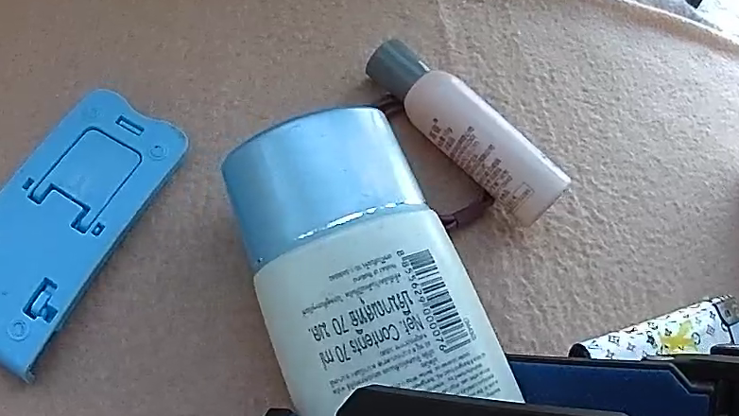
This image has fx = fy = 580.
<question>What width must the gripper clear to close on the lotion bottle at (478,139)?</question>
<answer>0.8in</answer>
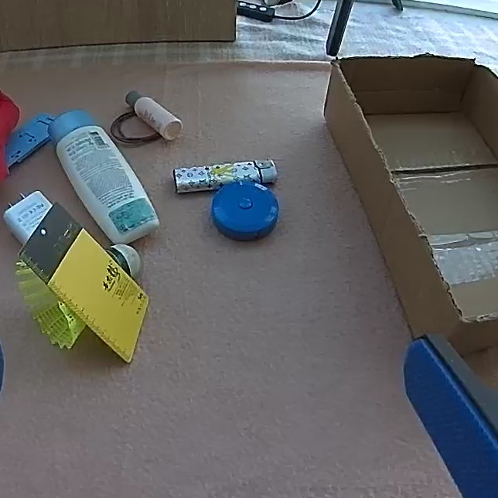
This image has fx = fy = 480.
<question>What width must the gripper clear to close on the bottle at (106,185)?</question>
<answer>1.8in</answer>
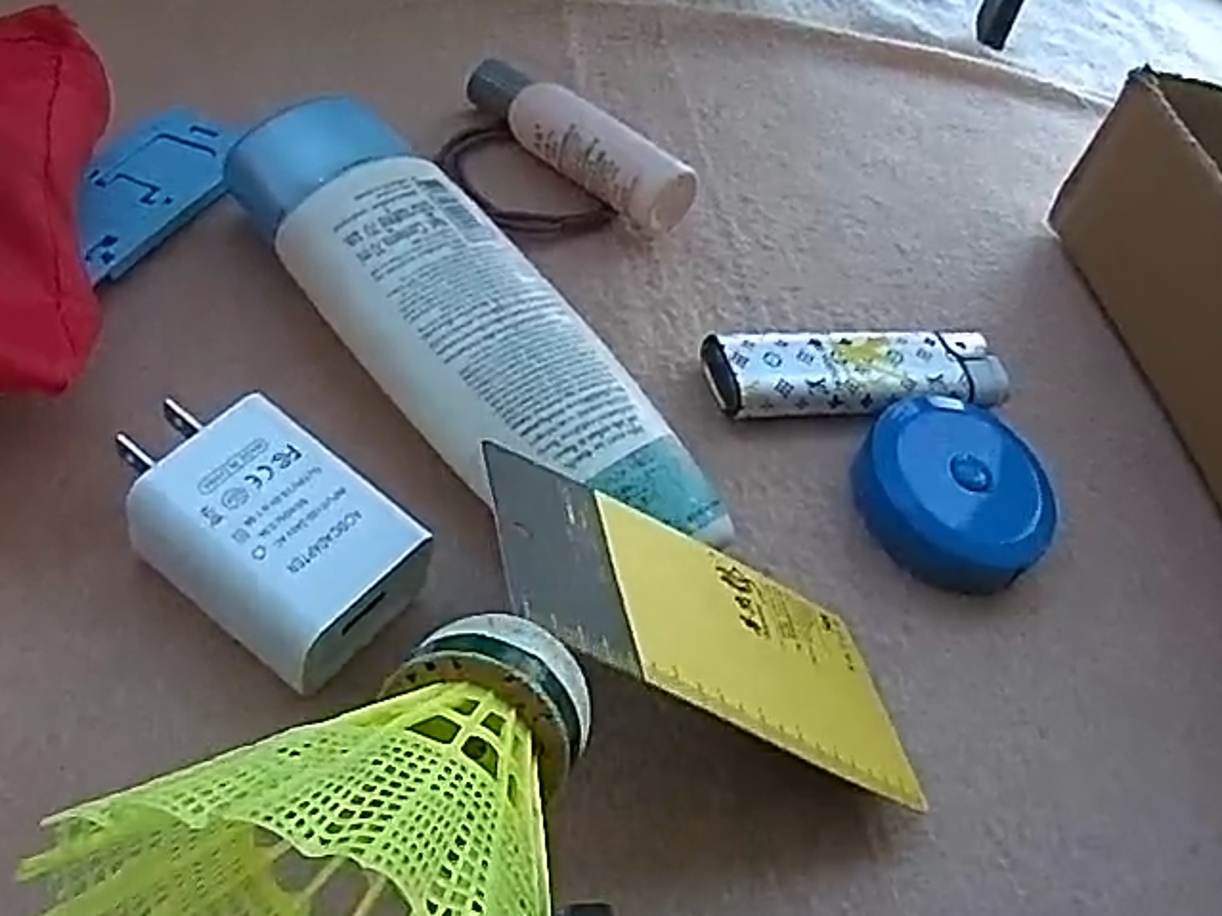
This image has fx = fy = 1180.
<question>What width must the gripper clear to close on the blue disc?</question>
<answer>1.9in</answer>
